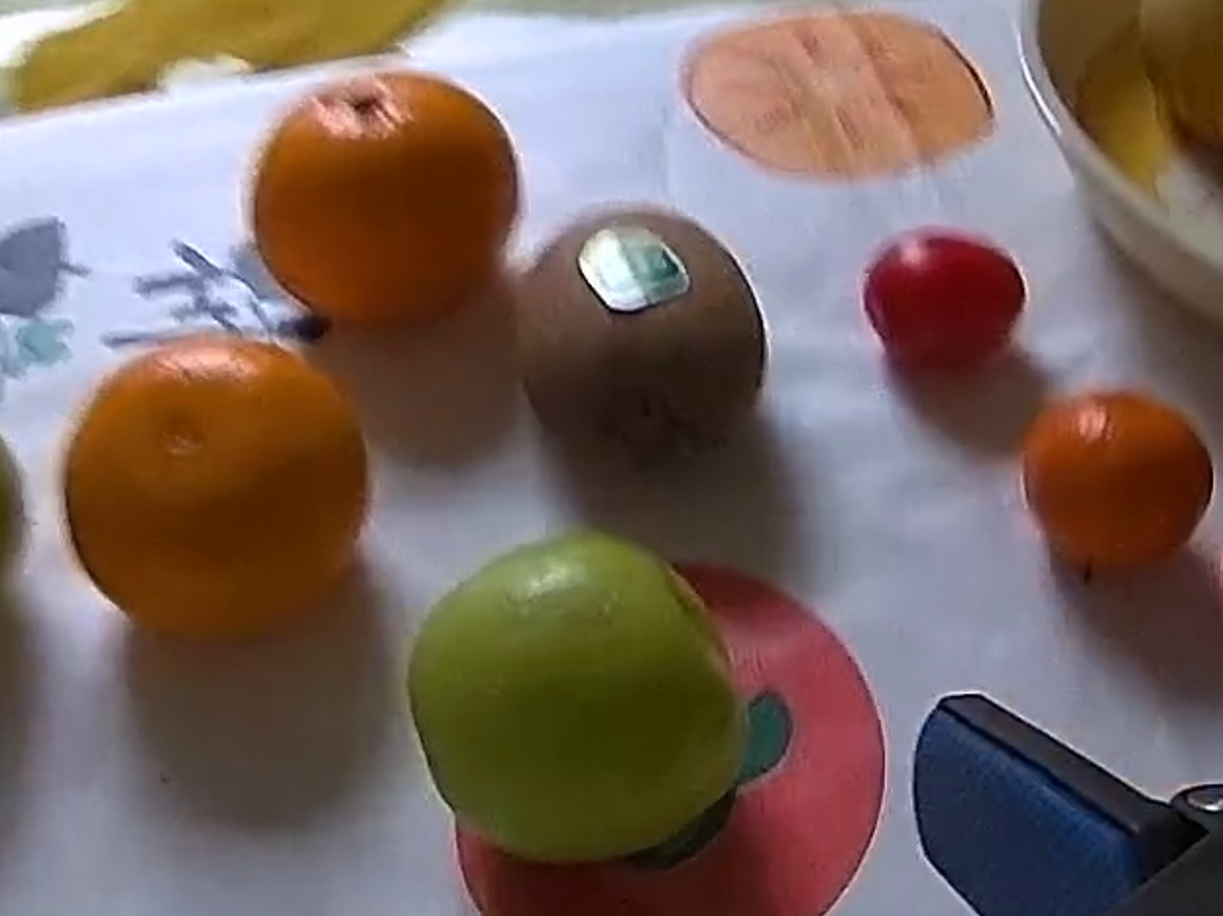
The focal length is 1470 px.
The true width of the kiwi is 4.9 centimetres.
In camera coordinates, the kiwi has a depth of 27.6 centimetres.
